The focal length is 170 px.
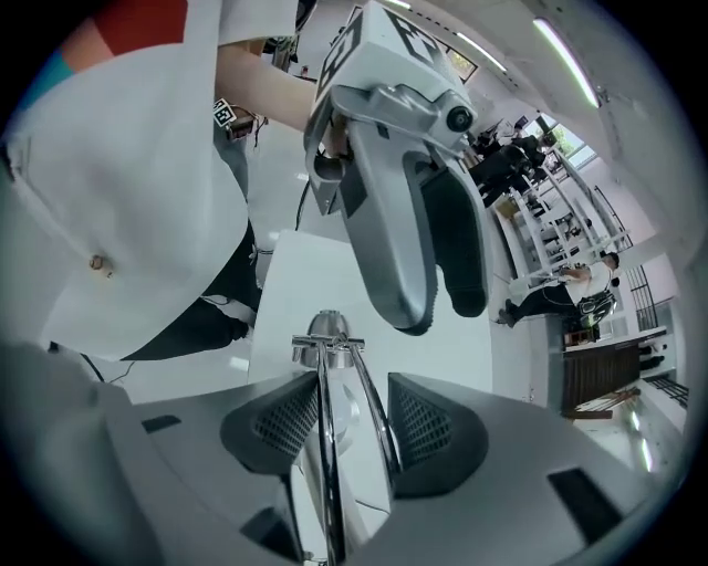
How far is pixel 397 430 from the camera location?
0.069 metres

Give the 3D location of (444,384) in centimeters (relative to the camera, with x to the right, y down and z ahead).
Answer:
(4.0, 4.2, 6.1)

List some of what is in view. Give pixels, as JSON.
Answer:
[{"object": "chrome joint", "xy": [322, 328]}]

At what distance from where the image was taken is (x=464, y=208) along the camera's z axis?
0.103 meters

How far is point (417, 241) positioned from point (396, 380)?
0.066m

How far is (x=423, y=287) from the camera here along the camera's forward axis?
69 mm

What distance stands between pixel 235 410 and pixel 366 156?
111mm

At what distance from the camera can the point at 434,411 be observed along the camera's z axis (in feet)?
0.154

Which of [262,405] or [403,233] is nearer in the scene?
[262,405]

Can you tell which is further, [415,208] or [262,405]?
[415,208]

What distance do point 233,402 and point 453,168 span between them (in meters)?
0.183

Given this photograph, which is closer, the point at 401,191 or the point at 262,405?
the point at 262,405

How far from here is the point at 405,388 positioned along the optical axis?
65mm

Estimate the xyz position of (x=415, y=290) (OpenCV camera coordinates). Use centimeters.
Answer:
(2.7, 0.1, 6.9)

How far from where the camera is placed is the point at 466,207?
10.3 centimetres

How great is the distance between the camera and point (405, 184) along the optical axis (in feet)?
0.245

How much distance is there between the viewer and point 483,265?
0.099 meters

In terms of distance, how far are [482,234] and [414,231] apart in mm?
76
